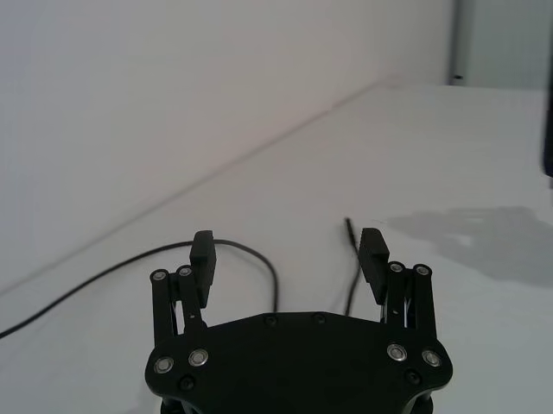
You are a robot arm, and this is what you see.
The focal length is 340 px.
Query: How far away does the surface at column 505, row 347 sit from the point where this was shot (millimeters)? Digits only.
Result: 229
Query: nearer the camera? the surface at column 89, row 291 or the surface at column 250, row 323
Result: surface at column 250, row 323
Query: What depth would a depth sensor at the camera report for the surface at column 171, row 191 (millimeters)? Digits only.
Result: 518
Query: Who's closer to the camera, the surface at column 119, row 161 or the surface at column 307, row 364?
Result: surface at column 307, row 364
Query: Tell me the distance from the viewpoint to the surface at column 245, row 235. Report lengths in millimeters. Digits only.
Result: 414
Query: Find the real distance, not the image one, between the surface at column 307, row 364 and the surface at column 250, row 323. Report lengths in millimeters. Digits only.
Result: 24
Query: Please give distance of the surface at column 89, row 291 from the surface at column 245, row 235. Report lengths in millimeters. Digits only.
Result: 189
